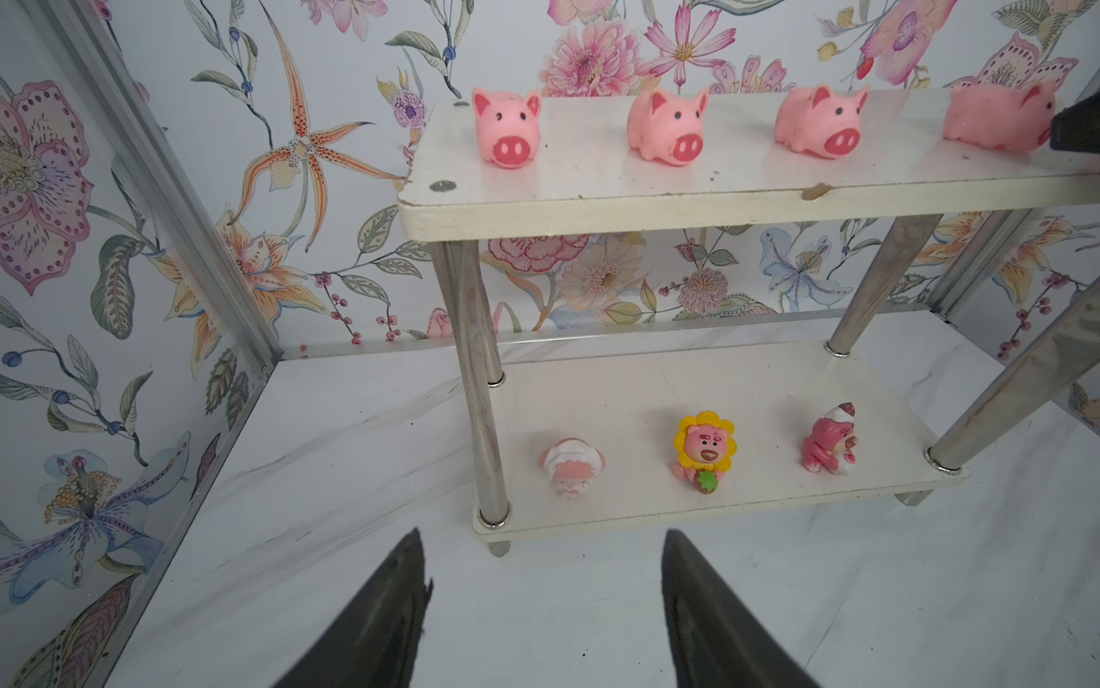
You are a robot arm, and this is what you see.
Question: Suppose a tracker confused the two and placed the whitish round-headed figurine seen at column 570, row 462 at the pink pig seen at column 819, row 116's location. In the image, is its error toward the right or left?
Answer: right

Question: Turn the picture a quarter turn counterclockwise: would the pink pig be above or below the whitish round-headed figurine?
Answer: above

Question: If both were the same real size, which would look bigger in the photo: the pink pig or the whitish round-headed figurine?
Answer: the pink pig

Question: If the items were listed from top to bottom as they appear in the image, would the whitish round-headed figurine come after the pink pig?
Answer: yes

Question: If the image is read out row by row starting from the top, is the pink pig reached after the whitish round-headed figurine?
Answer: no

